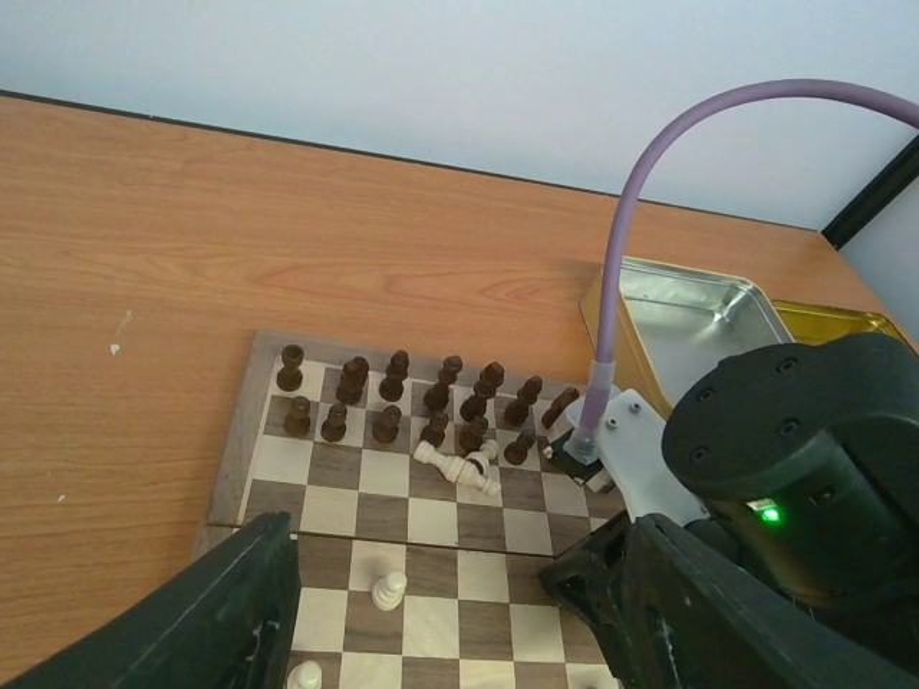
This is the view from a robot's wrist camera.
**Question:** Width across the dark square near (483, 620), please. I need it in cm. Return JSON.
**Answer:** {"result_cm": 2.9}

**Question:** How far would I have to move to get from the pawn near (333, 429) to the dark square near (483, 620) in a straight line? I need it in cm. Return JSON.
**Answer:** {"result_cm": 14.0}

